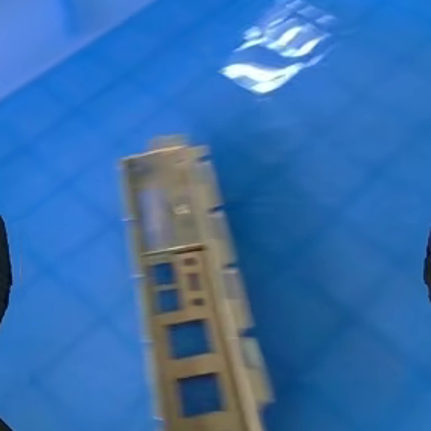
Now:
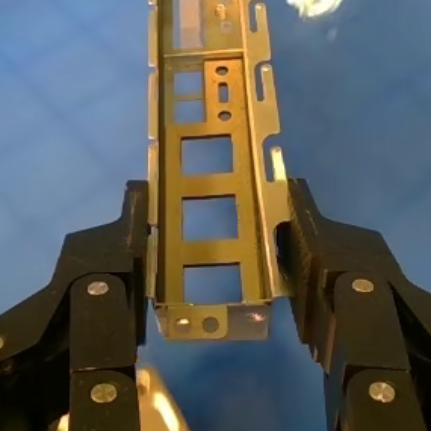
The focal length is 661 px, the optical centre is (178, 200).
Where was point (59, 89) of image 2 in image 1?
[44, 243]
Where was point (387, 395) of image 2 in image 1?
on the gripper
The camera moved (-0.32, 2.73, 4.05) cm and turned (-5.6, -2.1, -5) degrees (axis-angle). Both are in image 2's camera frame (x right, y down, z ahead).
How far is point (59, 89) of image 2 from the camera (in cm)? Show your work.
Same point in image 1: (44, 243)
Lens distortion: small
With the camera's turn undone = (44, 243) rotated by (5.6, 2.1, 5) degrees = (69, 168)
Disparity in y = 168 - 89 = 79 px
Pixels from centre = 168 - 200 = -32 px
Depth = (focal length · move down - pixels from centre · move ahead) / disparity = (661 · 2.73 - (-32) · 4.05) / 79 = (1804.53 - (-129.6)) / 79 = 1934.13 / 79 = 24.5 cm
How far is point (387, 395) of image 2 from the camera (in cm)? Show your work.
Same point in image 1: it moves with the camera, so can't triangulate
Depth ≈ 9.3 cm
